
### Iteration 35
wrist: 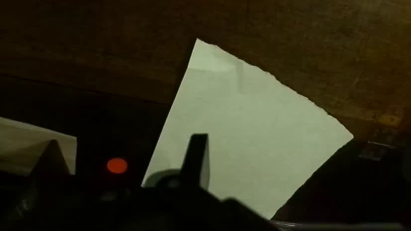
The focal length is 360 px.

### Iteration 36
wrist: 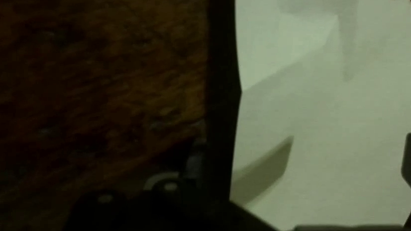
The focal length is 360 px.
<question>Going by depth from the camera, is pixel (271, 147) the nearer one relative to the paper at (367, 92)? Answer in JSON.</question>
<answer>{"estimate": true}</answer>
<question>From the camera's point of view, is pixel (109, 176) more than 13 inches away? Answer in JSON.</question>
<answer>{"estimate": false}</answer>
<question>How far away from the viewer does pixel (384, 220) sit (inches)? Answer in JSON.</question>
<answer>{"estimate_in": 14.1}</answer>
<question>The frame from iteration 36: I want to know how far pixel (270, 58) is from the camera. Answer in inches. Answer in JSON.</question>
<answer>{"estimate_in": 6.4}</answer>
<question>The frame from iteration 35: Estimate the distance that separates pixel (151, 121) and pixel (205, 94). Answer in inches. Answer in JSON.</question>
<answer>{"estimate_in": 4.0}</answer>
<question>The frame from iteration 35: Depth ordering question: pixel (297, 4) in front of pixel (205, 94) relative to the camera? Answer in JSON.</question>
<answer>{"estimate": true}</answer>
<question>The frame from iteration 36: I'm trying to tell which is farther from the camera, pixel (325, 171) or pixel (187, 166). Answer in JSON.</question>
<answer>{"estimate": "pixel (325, 171)"}</answer>
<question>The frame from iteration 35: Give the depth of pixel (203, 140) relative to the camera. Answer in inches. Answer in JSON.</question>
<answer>{"estimate_in": 5.8}</answer>
